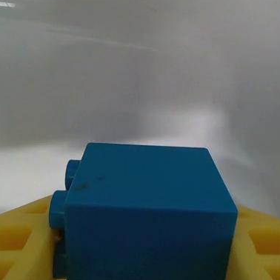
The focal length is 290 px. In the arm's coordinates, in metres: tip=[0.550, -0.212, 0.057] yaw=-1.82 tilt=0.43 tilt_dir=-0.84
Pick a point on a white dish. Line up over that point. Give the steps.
White dish: at (127, 38)
Going straight down, the gripper lands at: (138, 213)
Offset right in the picture ~ 0.001 m
Offset up in the picture ~ 0.059 m
Picture right, in the arm's axes = (cos(yaw), sin(yaw)) = (cos(-1.82), sin(-1.82)) = (-0.247, -0.969)
Picture up, in the arm's axes = (-sin(yaw), cos(yaw)) = (0.969, -0.247)
Move = offset right * picture right + offset up * picture up = 0.001 * (-0.247, -0.969) + 0.059 * (0.969, -0.247) = (0.057, -0.016) m
Target = tip + move = (0.550, -0.212) + (0.057, -0.016) = (0.607, -0.228) m
Length of the move = sqrt(0.057**2 + (-0.016)**2) = 0.059 m
Lined up to begin with (within 0.02 m)? 0.059 >= 0.02, so no
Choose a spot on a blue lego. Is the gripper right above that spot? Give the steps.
Blue lego: at (148, 212)
Going straight down, the gripper lands at: (138, 213)
Offset right in the picture ~ -0.006 m (measured in the arm's xy plane; from this camera angle, the point appears right of the landing spot)
Offset up in the picture ~ 0.015 m
Picture right, in the arm's axes = (cos(yaw), sin(yaw)) = (cos(-1.82), sin(-1.82)) = (-0.247, -0.969)
Picture up, in the arm's axes = (-sin(yaw), cos(yaw)) = (0.969, -0.247)
Move = offset right * picture right + offset up * picture up = -0.006 * (-0.247, -0.969) + 0.015 * (0.969, -0.247) = (0.016, 0.002) m
Target = tip + move = (0.550, -0.212) + (0.016, 0.002) = (0.566, -0.210) m
Length of the move = sqrt(0.016**2 + 0.002**2) = 0.016 m
Lined up (within 0.02 m)? 0.016 < 0.02, so yes
